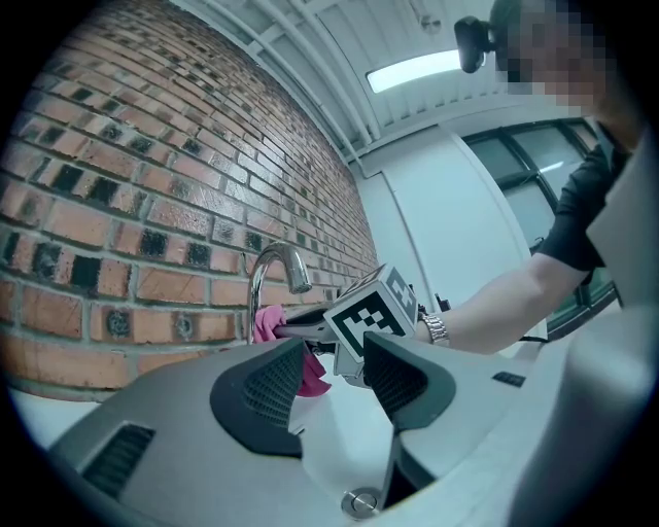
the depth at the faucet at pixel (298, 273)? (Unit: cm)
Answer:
15.2 cm from the camera.
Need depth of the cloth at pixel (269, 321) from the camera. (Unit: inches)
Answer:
About 8.6 in.
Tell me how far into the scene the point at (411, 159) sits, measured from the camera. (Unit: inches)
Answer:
Looks like 59.9 in.
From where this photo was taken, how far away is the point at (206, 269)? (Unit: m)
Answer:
That's 0.235 m.
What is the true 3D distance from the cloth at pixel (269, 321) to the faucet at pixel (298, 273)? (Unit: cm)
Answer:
About 12.1 cm.
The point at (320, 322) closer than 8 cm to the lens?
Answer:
No
